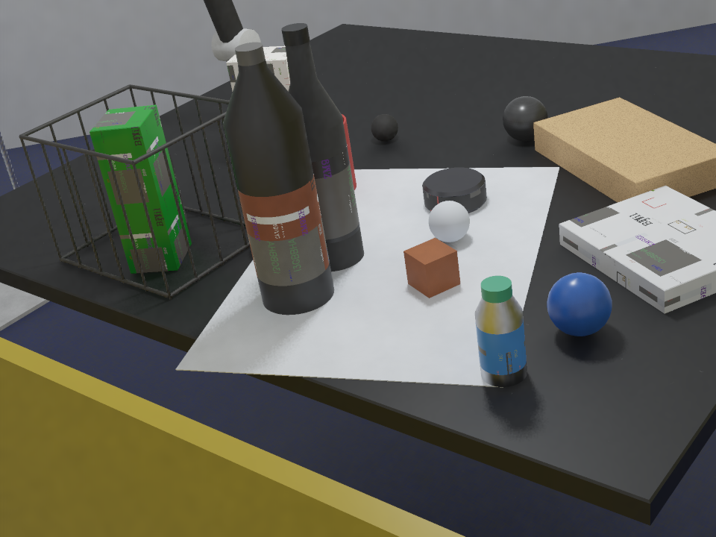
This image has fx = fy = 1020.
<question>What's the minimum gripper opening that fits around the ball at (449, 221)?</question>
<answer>about 2.0 inches</answer>
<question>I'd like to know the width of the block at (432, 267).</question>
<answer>about 2.6 inches</answer>
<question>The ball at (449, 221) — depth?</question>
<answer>about 49.7 inches</answer>
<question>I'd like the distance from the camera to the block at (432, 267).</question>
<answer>about 46.1 inches</answer>
